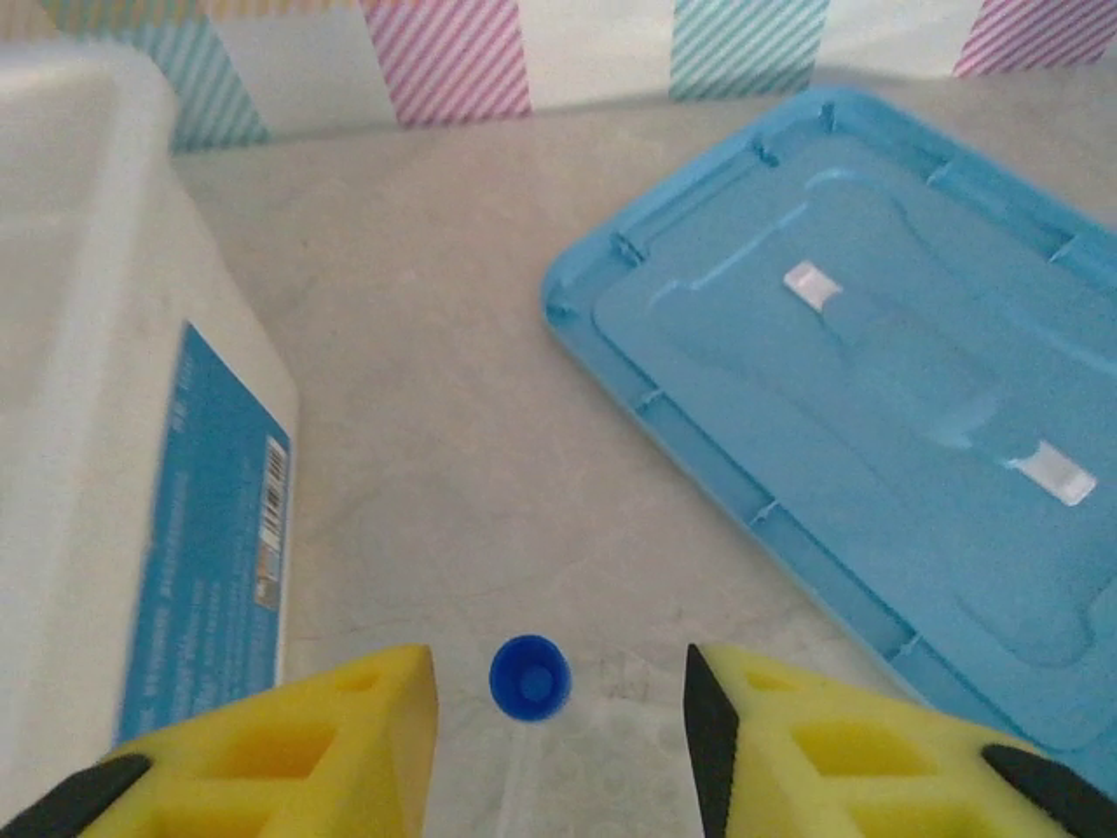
1. In the picture, would the blue lid be moved right or left to get to the blue cap seen at (527, 674)?
Left.
2. The blue lid is the goal; which way does the blue cap seen at (527, 674) move relative to the camera: farther or closer?
Farther.
3. Down or up in the picture: which way must the blue lid go to end up at the blue cap seen at (527, 674)?
Down.
4. Can you confirm whether the blue cap seen at (527, 674) is wider than 3cm? Yes or no?
No.
